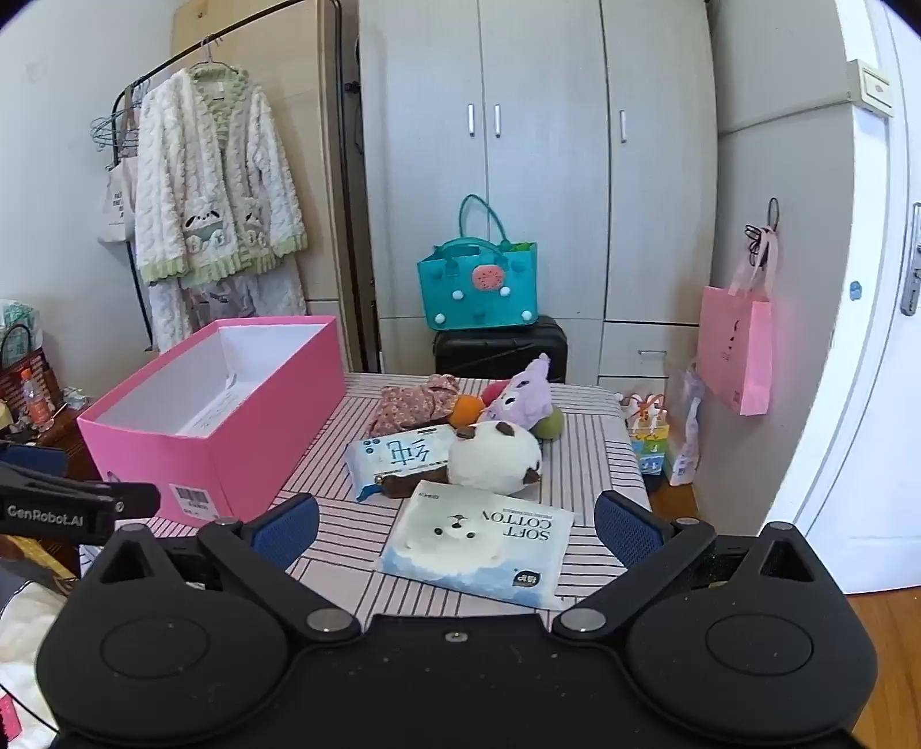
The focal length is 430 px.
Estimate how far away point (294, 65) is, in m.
1.045
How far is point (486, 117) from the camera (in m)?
1.013
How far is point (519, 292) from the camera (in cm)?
107.9
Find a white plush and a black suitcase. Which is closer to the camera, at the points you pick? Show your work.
White plush: at (494, 461), depth ~ 36.3 cm
Black suitcase: at (490, 352), depth ~ 110.9 cm
Depths: 36.3 < 110.9
Answer: white plush
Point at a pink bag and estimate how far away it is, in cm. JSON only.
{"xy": [737, 329], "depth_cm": 86.2}
